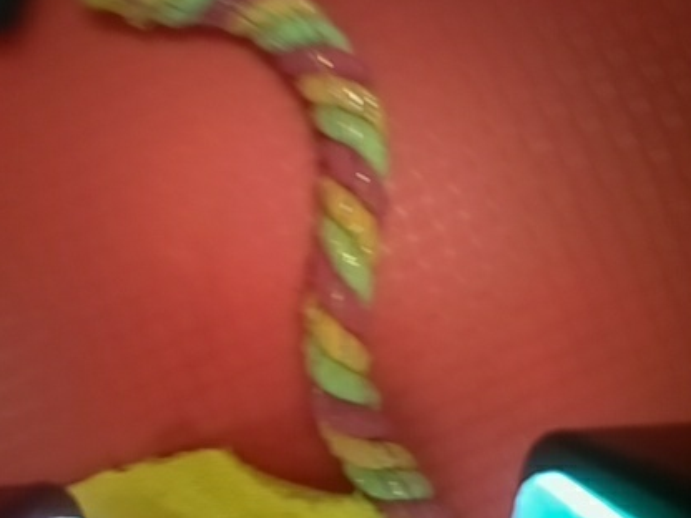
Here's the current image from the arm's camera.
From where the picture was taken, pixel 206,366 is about 0.157 m away.
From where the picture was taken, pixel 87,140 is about 0.156 m away.
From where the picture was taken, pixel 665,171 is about 0.167 m away.
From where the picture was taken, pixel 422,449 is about 0.161 m away.
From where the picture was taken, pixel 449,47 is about 0.163 m away.
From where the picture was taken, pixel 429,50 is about 0.163 m away.
